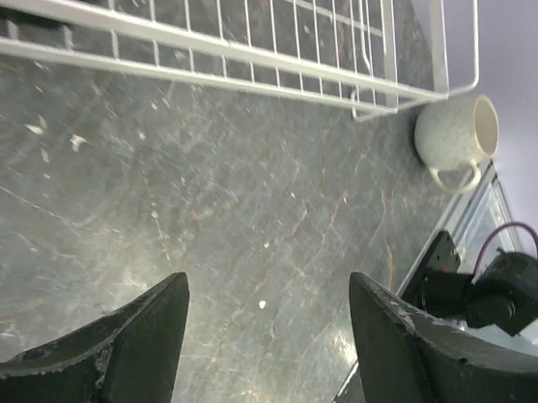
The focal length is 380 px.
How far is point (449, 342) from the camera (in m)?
0.078
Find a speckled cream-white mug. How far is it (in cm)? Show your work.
Pixel: (456, 129)
Edges: (420, 156), (497, 134)
Span in the image = sqrt((497 - 420)^2 + (156 - 134)^2) = 80 px
Actual span: about 10.5 cm
Distance = focal length * actual span / span in the image = 380 * 10.5 / 80 = 49.9 cm
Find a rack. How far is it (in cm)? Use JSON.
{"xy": [325, 50], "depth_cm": 41.5}
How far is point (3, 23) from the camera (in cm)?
23.1
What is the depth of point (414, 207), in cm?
52.1
